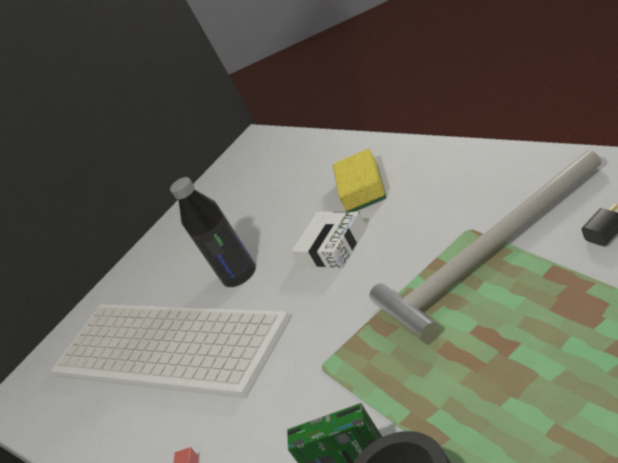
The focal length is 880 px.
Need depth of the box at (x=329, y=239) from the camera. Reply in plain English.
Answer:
About 118.2 cm from the camera.
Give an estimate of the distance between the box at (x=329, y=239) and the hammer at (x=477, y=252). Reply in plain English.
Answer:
I'd say 22.1 cm.
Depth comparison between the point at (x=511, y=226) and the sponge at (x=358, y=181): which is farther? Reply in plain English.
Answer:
It's the sponge at (x=358, y=181).
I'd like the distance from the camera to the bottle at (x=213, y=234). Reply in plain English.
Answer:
Approximately 119.3 cm.
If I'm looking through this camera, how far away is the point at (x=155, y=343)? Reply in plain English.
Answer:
It's 119.8 cm away.
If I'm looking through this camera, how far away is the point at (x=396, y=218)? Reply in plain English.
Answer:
Close to 120.4 cm.
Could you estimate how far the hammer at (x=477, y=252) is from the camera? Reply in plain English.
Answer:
104.6 cm or so.
